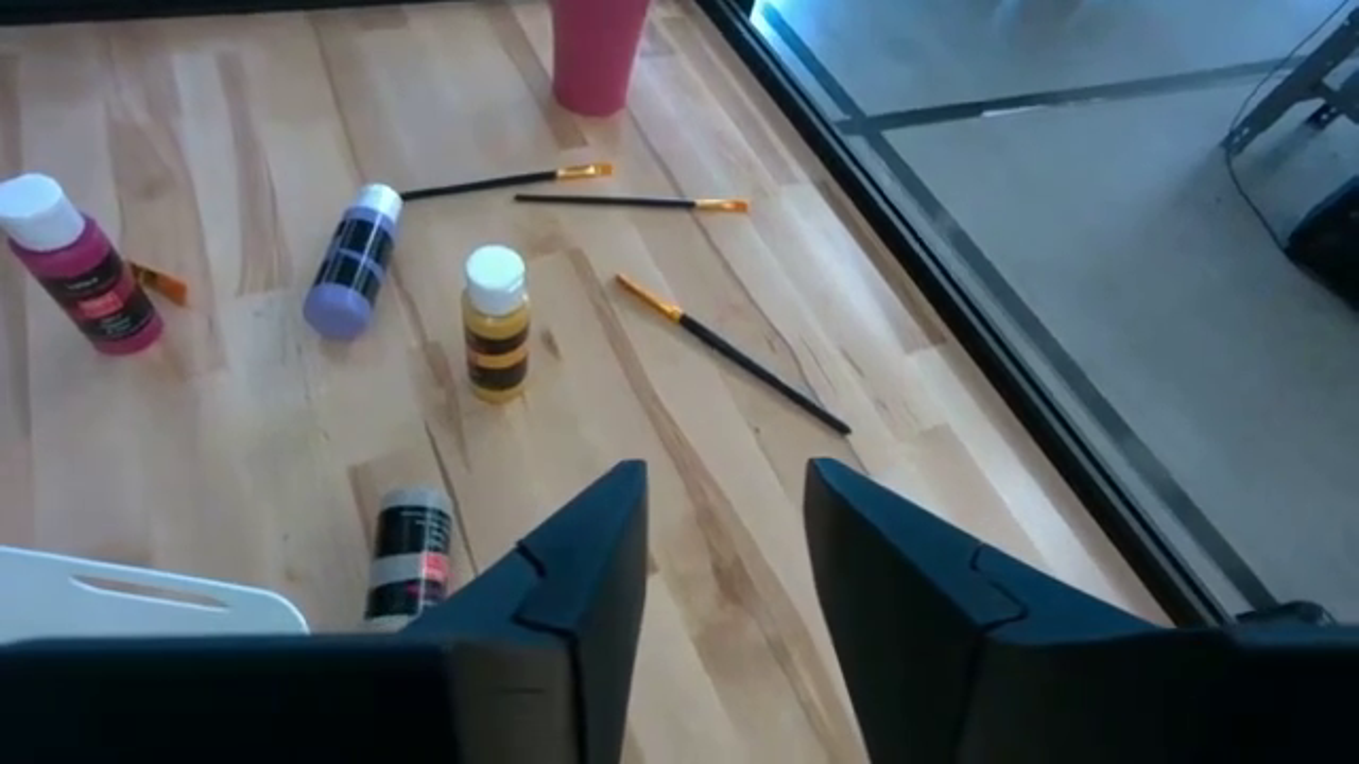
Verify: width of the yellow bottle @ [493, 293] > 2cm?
Yes.

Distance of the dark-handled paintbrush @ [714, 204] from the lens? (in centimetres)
It's 51.5cm away.

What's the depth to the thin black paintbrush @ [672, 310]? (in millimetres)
Its depth is about 449mm.

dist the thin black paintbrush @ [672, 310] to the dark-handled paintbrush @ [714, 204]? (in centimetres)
Roughly 11.2cm in a straight line.

